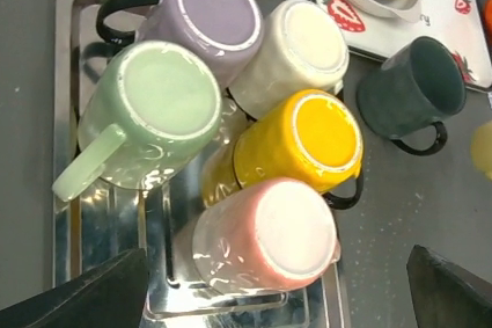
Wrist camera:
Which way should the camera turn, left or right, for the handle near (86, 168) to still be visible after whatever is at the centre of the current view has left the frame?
left
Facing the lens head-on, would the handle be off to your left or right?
right
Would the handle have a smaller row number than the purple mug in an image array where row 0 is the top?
no
